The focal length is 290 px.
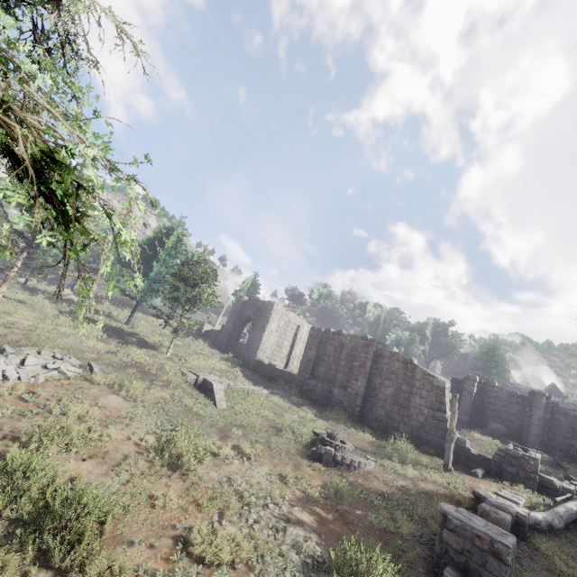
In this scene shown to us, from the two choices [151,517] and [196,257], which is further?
[196,257]

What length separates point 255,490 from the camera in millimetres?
9086

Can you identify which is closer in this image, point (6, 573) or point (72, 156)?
point (72, 156)

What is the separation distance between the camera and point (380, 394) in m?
19.8

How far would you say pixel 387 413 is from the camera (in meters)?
19.0

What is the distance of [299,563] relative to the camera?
22.1 ft

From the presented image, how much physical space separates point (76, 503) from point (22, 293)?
26504 millimetres

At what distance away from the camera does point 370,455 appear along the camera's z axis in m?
14.4

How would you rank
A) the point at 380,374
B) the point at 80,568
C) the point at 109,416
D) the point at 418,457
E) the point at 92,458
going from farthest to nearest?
the point at 380,374
the point at 418,457
the point at 109,416
the point at 92,458
the point at 80,568

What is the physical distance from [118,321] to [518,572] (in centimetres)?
2950

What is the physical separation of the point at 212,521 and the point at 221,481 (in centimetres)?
168

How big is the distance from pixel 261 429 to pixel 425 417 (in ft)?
34.0

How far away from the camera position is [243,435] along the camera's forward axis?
1278cm

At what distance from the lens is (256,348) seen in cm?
2777

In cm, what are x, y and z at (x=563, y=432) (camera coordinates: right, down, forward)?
(1912, 1002, 2009)

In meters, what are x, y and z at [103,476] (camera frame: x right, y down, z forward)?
(-4.85, 4.92, 7.56)

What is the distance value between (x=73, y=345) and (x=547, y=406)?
3141 cm

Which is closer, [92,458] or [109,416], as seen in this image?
[92,458]

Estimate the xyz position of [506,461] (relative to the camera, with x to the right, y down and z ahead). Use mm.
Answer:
(10801, 8565, 14312)

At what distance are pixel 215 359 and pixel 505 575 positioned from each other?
63.5 ft

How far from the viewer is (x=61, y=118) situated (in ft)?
4.20

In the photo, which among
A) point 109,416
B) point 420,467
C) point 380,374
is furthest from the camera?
point 380,374

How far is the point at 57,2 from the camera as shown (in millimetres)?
3594
